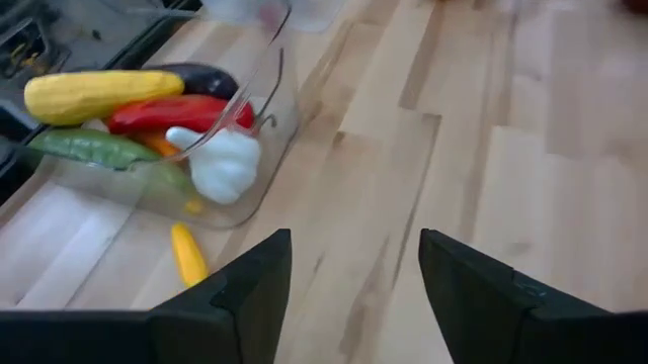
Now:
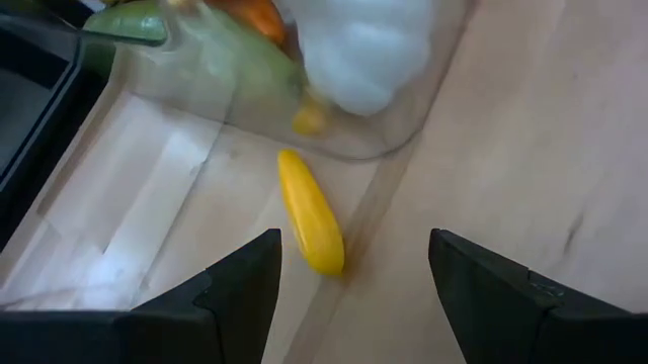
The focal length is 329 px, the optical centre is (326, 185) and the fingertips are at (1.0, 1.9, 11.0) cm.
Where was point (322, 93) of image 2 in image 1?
[202, 193]
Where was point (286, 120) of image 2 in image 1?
[179, 207]
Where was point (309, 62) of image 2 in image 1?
[195, 176]
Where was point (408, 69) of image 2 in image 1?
[246, 182]
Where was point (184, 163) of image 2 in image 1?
[101, 233]
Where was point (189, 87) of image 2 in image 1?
[113, 183]
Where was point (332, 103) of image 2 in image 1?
[207, 198]
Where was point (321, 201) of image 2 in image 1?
[196, 253]
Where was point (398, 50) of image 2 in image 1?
[241, 173]
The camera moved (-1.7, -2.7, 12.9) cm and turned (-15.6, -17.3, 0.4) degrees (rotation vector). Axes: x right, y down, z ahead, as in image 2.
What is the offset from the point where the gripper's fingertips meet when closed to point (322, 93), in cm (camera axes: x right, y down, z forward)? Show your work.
Match in image 1: (202, 193)
Lens distortion: small, but the point shifts too little to triangulate reliably
Depth by eye ≈ 14.1 cm
Right of the camera = (x - centre x) · depth / focal length = (322 - 326) · 14.1 / 329 = -0.2 cm
Down from the camera = (y - centre y) · depth / focal length = (93 - 185) · 14.1 / 329 = -3.9 cm
Offset = (right, down, depth) - fingertips = (-0.2, -3.9, 14.1) - (1.0, 1.9, 11.0) = (-1.2, -5.8, 3.1) cm
Between the fingers? no
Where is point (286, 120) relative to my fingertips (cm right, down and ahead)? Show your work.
Match in image 1: (179, 207)
Lens distortion: small
Without the rotation = (179, 207) rotated by (15.6, 17.3, -0.4) degrees = (286, 118)
Parallax in y = 118 - 120 = -2 px, too small to triangulate
Depth by eye ≈ 16.8 cm
Right of the camera = (x - centre x) · depth / focal length = (286 - 326) · 16.8 / 329 = -2.0 cm
Down from the camera = (y - centre y) · depth / focal length = (120 - 185) · 16.8 / 329 = -3.3 cm
Offset = (right, down, depth) - fingertips = (-2.0, -3.3, 16.8) - (1.0, 1.9, 11.0) = (-3.0, -5.2, 5.8) cm
Between the fingers? no
